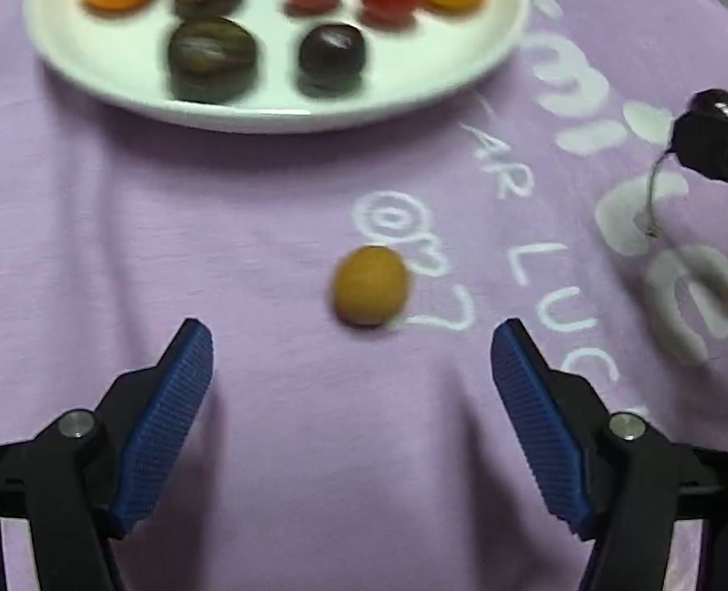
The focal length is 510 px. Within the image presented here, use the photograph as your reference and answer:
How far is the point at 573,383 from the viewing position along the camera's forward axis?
94 millimetres

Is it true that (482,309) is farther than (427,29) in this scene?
No

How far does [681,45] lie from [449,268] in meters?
0.248

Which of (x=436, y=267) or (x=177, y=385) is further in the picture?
(x=436, y=267)

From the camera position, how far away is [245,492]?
0.443 feet

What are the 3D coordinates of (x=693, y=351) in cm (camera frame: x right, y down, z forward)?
(12.9, 2.9, 16.8)

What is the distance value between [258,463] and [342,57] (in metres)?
0.147

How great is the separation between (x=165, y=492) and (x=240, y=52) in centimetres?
15.6

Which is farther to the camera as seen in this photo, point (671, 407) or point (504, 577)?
point (671, 407)

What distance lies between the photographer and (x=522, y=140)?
0.204 meters

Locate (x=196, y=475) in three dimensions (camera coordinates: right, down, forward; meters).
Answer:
(-0.047, 0.054, 0.135)

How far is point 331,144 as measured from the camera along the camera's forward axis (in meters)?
0.191

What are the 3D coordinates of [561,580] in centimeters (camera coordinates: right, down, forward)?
(6.0, 9.2, 13.0)

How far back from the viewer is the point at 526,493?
0.469 feet

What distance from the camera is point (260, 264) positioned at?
0.167 meters

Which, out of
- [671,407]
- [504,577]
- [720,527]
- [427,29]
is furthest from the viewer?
[427,29]

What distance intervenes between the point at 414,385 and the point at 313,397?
32 millimetres

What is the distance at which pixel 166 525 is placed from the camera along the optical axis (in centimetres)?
12.6

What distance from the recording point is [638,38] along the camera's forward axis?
250 mm

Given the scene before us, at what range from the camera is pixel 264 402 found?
0.148 meters

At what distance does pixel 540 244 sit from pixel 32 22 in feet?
0.760

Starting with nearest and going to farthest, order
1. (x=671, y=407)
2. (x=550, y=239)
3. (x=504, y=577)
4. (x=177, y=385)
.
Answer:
1. (x=177, y=385)
2. (x=504, y=577)
3. (x=671, y=407)
4. (x=550, y=239)

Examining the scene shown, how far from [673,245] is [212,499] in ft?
0.661
